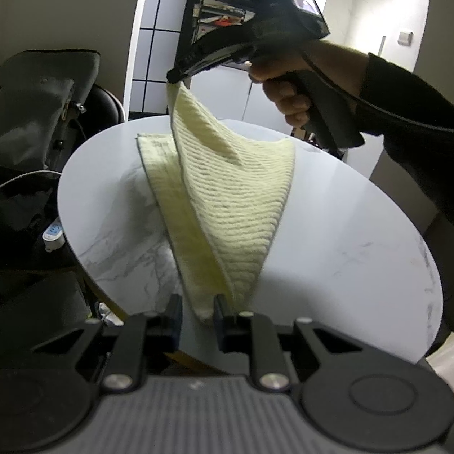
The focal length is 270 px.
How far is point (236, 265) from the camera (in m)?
0.206
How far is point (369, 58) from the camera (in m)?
0.142
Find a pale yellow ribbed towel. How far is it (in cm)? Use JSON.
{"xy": [219, 218], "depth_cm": 24.3}
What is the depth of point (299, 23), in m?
0.139
